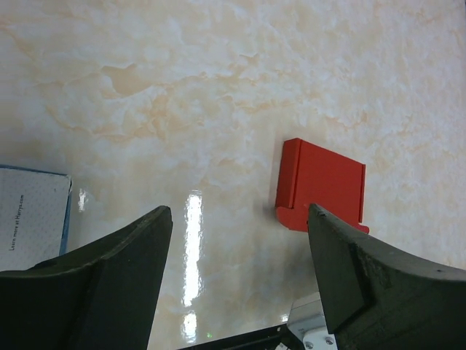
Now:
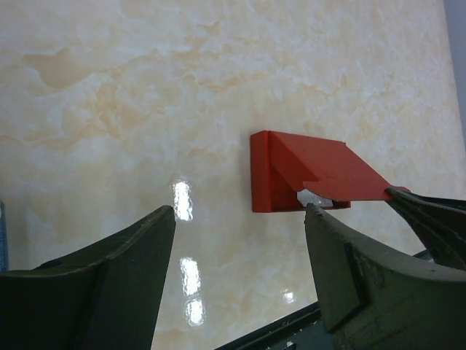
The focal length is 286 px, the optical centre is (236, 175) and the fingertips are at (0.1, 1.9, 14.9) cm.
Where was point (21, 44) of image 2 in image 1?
[102, 58]
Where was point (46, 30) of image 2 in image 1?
[122, 48]
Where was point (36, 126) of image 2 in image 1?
[102, 122]
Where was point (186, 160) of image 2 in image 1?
[216, 167]
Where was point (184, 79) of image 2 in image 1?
[223, 99]
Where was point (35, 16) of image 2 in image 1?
[116, 37]
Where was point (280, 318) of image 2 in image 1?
[278, 324]
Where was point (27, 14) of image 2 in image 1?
[110, 35]
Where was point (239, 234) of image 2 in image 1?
[253, 239]
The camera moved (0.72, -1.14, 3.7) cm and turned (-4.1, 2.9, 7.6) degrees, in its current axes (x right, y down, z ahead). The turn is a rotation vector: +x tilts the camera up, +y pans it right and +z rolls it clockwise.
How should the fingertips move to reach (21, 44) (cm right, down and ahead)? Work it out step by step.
Same point in image 1: (102, 58)
Lens distortion: small
Corrected for the turn = (102, 58) rotated by (4.1, -2.9, -7.6) degrees = (63, 51)
Disparity in x = 63 - 21 = 42 px
Pixels from centre = 63 - 236 = -173 px
Depth = (focal length * move right - pixels from centre * move ahead) / disparity = (286 * 0.72 - (-173) * 3.7) / 42 = (205.92 - (-640.1)) / 42 = 846.02 / 42 = 20.1 cm
Right of the camera ≈ -15.4 cm
Down from the camera ≈ -9.3 cm
Offset = (right, down, depth) - fingertips = (-15.4, -9.3, 20.1) - (0.1, 1.9, 14.9) = (-15.5, -11.2, 5.2) cm
Would closing now pinch that exact spot? no
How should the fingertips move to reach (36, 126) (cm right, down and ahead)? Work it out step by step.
Same point in image 1: (102, 122)
Lens distortion: small, but the shift is too small to rely on once the turn is undone
Depth by eye ≈ 19.6 cm
Right of the camera ≈ -14.0 cm
Down from the camera ≈ -3.4 cm
Offset = (right, down, depth) - fingertips = (-14.0, -3.4, 19.6) - (0.1, 1.9, 14.9) = (-14.1, -5.3, 4.7) cm
Would closing now pinch that exact spot? no
